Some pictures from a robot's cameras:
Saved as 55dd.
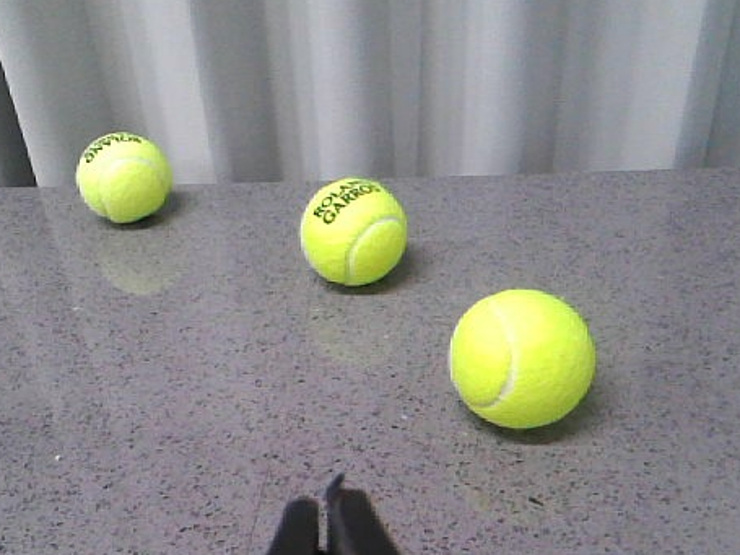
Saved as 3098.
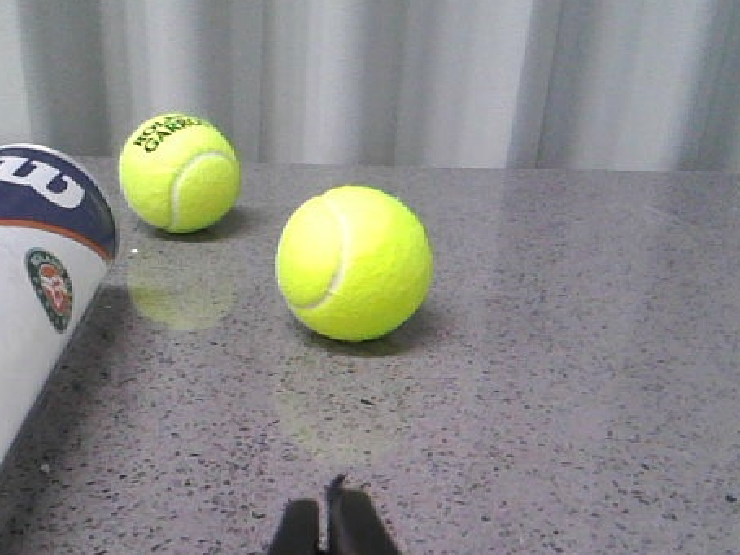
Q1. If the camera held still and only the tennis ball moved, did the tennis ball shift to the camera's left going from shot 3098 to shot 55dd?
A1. no

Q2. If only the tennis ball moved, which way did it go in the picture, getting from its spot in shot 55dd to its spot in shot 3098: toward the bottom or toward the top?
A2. toward the top

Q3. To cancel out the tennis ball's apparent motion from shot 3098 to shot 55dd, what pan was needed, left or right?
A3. right

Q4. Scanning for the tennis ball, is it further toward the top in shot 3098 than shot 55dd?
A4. yes

